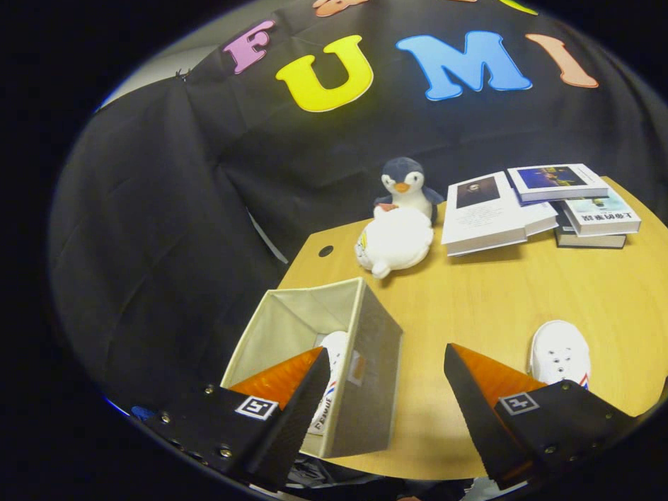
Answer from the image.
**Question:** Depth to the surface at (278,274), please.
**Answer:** About 118.7 centimetres.

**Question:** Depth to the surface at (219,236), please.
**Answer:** About 93.1 centimetres.

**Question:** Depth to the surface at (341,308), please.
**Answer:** About 34.7 centimetres.

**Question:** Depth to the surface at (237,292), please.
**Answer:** About 97.4 centimetres.

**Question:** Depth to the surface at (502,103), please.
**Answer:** About 40.6 centimetres.

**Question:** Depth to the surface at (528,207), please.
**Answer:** About 35.2 centimetres.

